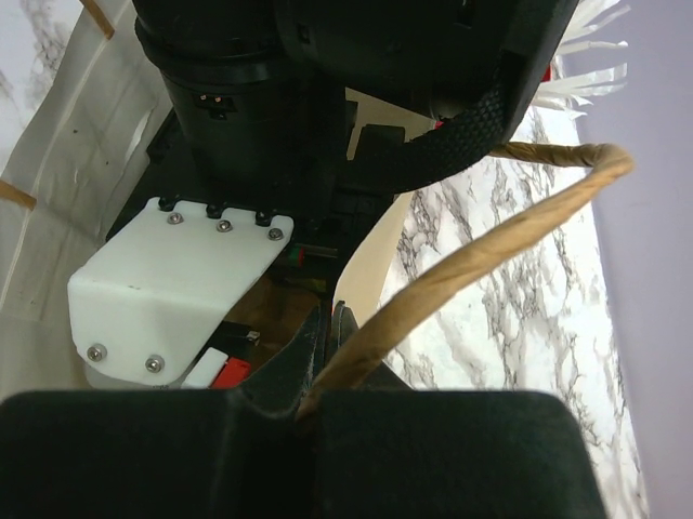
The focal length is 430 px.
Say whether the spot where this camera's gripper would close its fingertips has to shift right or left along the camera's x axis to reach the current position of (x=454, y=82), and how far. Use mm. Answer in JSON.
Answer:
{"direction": "right", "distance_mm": 29}

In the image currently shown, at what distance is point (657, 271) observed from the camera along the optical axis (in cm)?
55.6

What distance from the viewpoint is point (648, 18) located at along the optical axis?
1.777 ft

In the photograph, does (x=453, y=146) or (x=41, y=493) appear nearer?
(x=41, y=493)

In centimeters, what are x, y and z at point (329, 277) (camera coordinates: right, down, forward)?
(-0.8, 0.6, 17.5)

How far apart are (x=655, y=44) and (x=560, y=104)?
0.959 ft

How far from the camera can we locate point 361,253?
0.564 ft

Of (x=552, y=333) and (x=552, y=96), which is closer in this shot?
(x=552, y=96)

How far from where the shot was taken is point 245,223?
6.60 inches

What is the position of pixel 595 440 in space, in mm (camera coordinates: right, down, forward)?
(326, 238, 559)

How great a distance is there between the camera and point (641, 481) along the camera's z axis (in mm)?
585

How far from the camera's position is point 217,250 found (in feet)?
0.508

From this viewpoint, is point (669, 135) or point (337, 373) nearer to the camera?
point (337, 373)

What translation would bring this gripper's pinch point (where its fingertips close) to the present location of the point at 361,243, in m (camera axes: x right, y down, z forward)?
(0.011, -0.027, 0.021)

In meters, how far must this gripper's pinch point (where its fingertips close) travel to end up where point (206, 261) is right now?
0.049

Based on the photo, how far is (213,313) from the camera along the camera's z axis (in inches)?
5.20

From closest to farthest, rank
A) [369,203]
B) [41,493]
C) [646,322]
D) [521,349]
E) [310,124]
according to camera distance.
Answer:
[41,493] → [310,124] → [369,203] → [521,349] → [646,322]

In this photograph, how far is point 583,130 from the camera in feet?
2.079

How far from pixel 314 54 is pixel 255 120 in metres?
0.046

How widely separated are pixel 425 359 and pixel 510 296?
149 millimetres

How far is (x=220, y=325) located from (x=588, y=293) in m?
0.588

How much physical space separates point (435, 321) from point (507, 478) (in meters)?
0.463

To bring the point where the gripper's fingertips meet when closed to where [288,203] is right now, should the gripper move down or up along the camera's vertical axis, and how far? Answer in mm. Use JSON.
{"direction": "up", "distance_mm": 43}

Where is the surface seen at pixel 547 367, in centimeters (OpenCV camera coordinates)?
(25.4, 13.5, 54.1)

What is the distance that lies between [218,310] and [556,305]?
1.759 ft

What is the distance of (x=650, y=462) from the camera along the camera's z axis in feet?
1.908

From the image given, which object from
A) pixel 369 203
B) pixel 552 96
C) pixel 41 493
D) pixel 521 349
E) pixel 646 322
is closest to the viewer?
pixel 41 493
